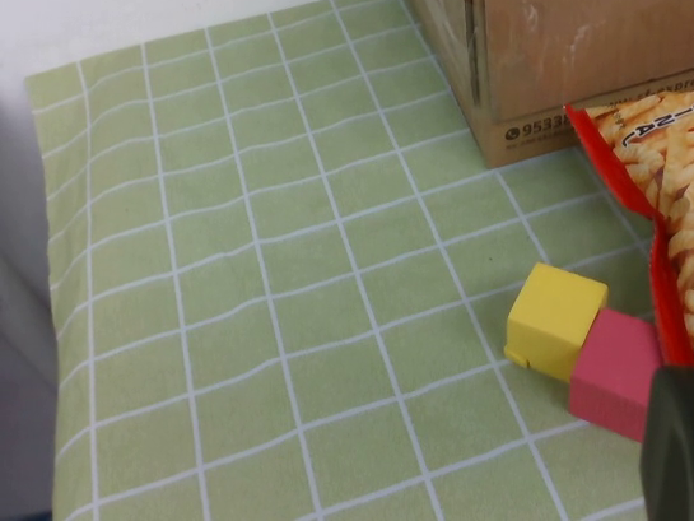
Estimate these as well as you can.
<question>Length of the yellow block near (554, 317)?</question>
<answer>4.9 cm</answer>
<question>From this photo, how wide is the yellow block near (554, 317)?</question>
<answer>3.5 cm</answer>
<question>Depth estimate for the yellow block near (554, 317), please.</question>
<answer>34.4 cm</answer>
